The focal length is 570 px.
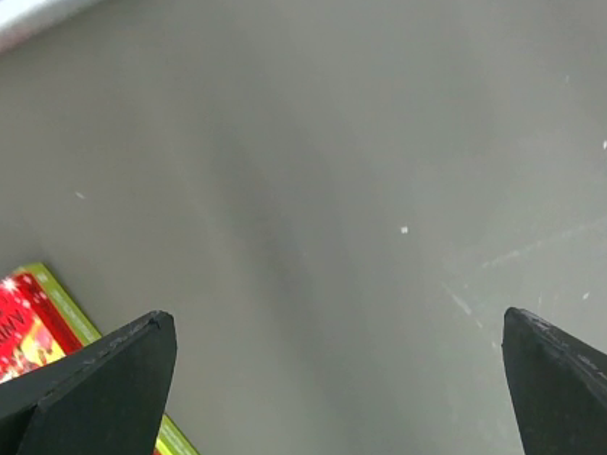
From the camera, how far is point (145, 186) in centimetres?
40.3

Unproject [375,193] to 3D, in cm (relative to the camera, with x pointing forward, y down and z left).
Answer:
(36.5, -2.2, -4.7)

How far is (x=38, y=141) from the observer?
0.418 m

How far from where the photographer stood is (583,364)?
0.099m

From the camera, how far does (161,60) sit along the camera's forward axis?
0.389m

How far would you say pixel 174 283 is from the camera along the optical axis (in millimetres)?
406

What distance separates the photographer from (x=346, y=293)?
377 millimetres

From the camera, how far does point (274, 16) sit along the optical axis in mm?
368

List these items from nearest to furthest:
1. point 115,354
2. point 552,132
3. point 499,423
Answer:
point 115,354 < point 552,132 < point 499,423

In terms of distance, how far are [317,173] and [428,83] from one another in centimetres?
8.9

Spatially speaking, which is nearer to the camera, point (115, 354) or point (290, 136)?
point (115, 354)

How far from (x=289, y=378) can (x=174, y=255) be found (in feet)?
0.387

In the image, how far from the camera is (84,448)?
99 mm

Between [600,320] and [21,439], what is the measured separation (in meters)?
0.345

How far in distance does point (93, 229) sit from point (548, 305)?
31.7 cm

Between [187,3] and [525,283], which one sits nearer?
[525,283]

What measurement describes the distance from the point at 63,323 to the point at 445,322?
26.1 centimetres

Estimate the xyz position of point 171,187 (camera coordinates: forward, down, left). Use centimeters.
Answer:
(39.8, -2.7, 9.1)

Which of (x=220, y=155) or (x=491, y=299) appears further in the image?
(x=220, y=155)

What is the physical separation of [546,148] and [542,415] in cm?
25.7

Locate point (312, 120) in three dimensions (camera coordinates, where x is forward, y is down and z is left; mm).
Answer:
(370, -68, -6)

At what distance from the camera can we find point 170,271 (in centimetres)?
40.6

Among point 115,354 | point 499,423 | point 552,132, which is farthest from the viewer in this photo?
point 499,423
